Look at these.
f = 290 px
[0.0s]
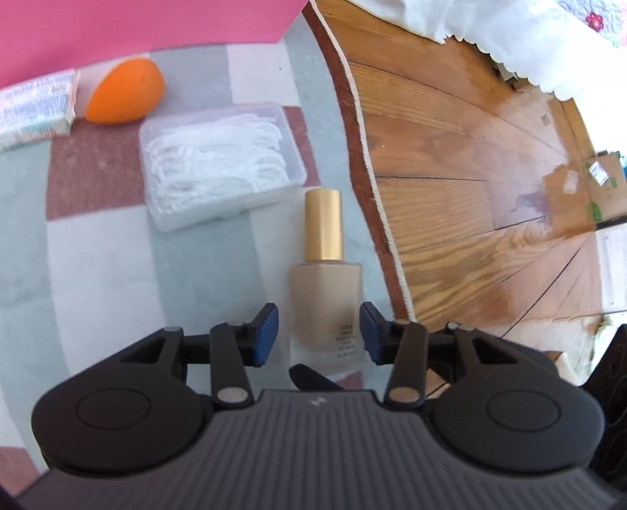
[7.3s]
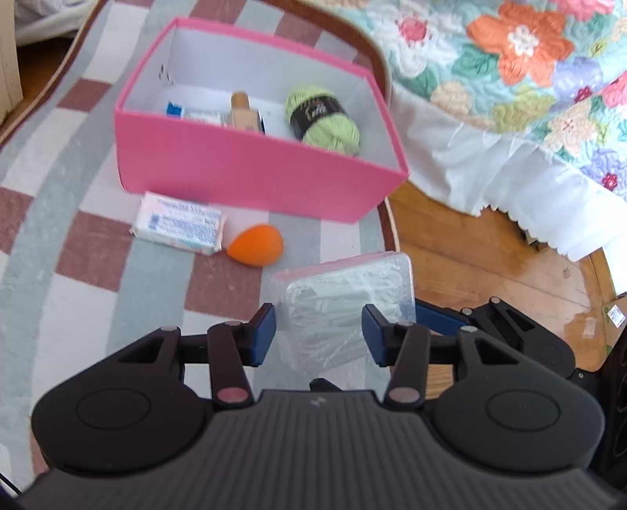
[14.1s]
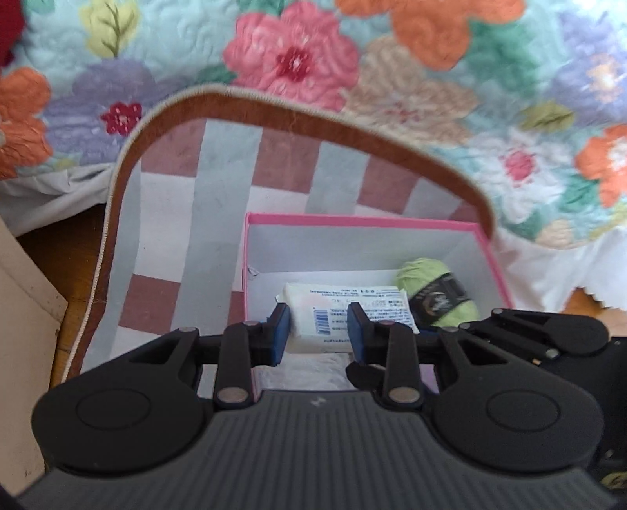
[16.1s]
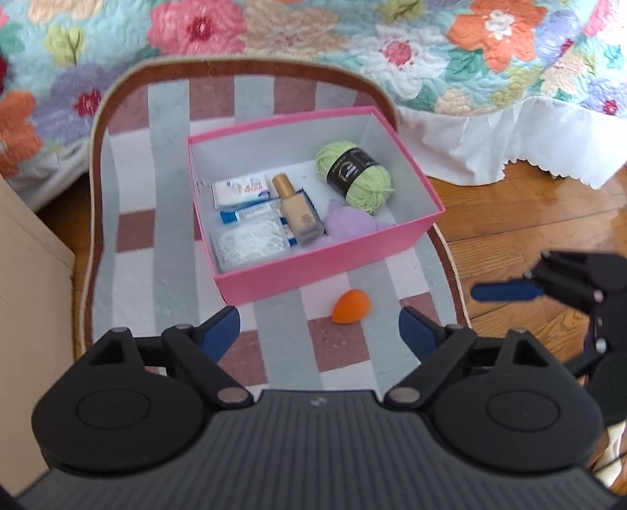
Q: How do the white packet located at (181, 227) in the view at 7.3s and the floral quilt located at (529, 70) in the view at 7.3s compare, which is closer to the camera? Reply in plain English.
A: Of the white packet located at (181, 227) in the view at 7.3s and the floral quilt located at (529, 70) in the view at 7.3s, the shallower in depth is the white packet.
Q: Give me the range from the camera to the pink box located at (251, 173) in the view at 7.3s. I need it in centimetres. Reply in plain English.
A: The distance from the camera to the pink box located at (251, 173) in the view at 7.3s is 25.9 cm.
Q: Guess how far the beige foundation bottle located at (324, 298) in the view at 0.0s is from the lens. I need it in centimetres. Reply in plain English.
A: Relative to the camera, the beige foundation bottle located at (324, 298) in the view at 0.0s sits at a depth of 14.4 cm.
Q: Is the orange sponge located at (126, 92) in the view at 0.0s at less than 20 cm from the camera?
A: yep
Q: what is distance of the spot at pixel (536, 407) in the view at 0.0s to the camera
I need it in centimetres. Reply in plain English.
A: From the lens, the spot at pixel (536, 407) in the view at 0.0s is about 4.4 cm away.
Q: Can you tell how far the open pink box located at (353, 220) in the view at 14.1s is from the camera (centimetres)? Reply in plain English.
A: The open pink box located at (353, 220) in the view at 14.1s has a depth from the camera of 29.4 cm.
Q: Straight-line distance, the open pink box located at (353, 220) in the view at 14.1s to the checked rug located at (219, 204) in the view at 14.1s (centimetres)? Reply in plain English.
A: Straight-line distance, the open pink box located at (353, 220) in the view at 14.1s to the checked rug located at (219, 204) in the view at 14.1s: 15.1 cm.
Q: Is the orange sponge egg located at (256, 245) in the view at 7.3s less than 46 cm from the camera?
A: yep
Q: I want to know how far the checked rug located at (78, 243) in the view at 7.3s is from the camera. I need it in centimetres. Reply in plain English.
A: The z-distance from the camera to the checked rug located at (78, 243) in the view at 7.3s is 20.8 cm.
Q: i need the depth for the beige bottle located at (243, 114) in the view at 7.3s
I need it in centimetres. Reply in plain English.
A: The beige bottle located at (243, 114) in the view at 7.3s appears at a camera distance of 31.0 cm.
